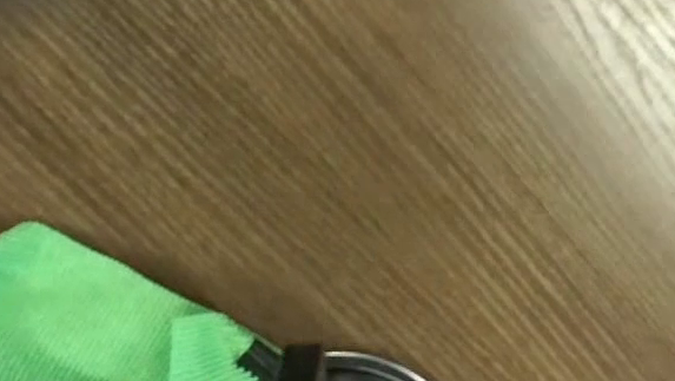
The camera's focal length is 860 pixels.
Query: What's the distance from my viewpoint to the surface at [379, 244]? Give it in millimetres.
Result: ~287 mm
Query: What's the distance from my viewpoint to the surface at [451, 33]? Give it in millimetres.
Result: ~279 mm
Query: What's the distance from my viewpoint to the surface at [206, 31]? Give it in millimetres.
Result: ~283 mm
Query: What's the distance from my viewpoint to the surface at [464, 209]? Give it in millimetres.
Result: ~284 mm
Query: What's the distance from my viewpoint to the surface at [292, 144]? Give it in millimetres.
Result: ~284 mm
